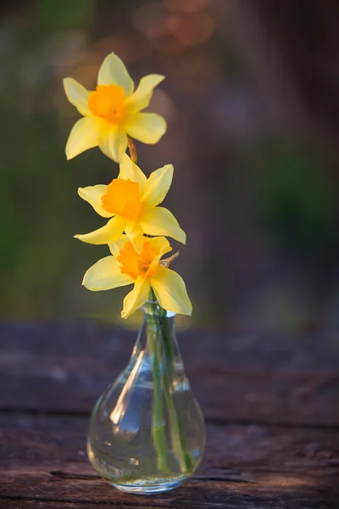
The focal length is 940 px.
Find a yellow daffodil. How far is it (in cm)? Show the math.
Pixel: (113, 111)
Endpoints: (66, 151), (159, 75)
Apparent size = √((159 − 66)² + (151 − 75)²) = 120 px
Real size ≈ 6.9 cm
Distance from the camera = focal length × real size ÷ apparent size = 940 × 6.9 ÷ 120 = 54.0 cm
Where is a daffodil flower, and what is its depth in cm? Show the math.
Pixel: (132, 205)
Endpoints: (75, 235), (163, 199)
Apparent size = √((163 − 75)² + (235 − 199)²) = 95 px
Real size ≈ 5.3 cm
Distance from the camera = focal length × real size ÷ apparent size = 940 × 5.3 ÷ 95 = 52.4 cm
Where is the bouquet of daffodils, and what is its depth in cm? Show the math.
Pixel: (127, 191)
Endpoints: (104, 61), (145, 300)
Apparent size = √((145 − 104)² + (300 − 61)²) = 242 px
Real size ≈ 13.6 cm
Distance from the camera = focal length × real size ÷ apparent size = 940 × 13.6 ÷ 242 = 52.8 cm
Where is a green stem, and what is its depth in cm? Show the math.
Pixel: (168, 394)
Endpoints: (151, 288), (183, 470)
Apparent size = √((183 − 151)² + (470 − 288)²) = 185 px
Real size ≈ 11.2 cm
Distance from the camera = focal length × real size ÷ apparent size = 940 × 11.2 ÷ 185 = 56.9 cm
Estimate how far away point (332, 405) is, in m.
0.725
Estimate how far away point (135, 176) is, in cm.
52.5
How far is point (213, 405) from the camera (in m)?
0.727
